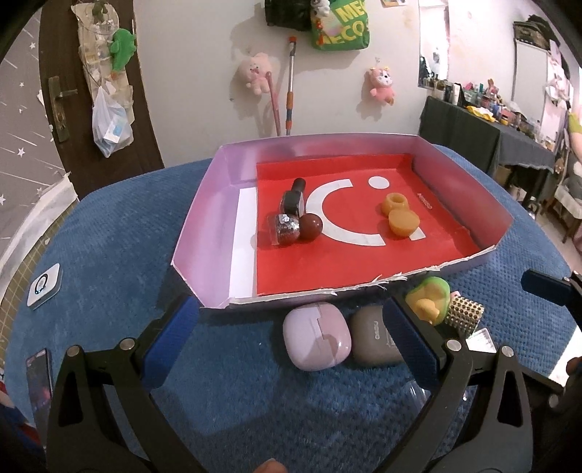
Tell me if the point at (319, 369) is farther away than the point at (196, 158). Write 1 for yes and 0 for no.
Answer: 0
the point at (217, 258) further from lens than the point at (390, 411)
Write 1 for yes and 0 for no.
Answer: 1
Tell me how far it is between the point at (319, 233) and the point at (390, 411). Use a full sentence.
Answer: The real-world distance between the point at (319, 233) and the point at (390, 411) is approximately 18.3 centimetres.
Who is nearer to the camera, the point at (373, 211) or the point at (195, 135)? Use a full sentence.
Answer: Looking at the point at (373, 211) and the point at (195, 135), the camera sits closer to the point at (373, 211).
